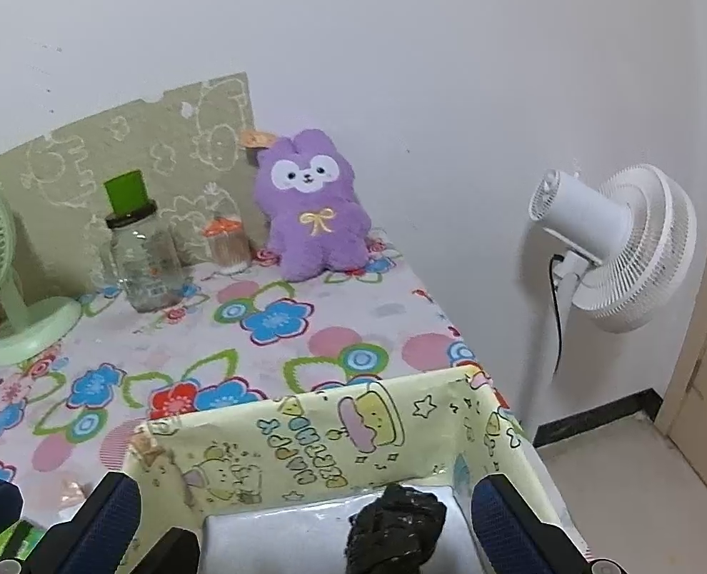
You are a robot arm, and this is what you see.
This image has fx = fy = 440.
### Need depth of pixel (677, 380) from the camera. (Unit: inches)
approx. 40.2 in

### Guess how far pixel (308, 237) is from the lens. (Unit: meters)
approx. 0.557 m

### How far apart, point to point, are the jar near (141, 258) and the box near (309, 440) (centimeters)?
approx. 40.0 cm

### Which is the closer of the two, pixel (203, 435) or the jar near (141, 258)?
pixel (203, 435)

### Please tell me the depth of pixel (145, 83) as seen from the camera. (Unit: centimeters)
approx. 55.1 cm

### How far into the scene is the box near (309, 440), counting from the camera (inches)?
approx. 9.1 in

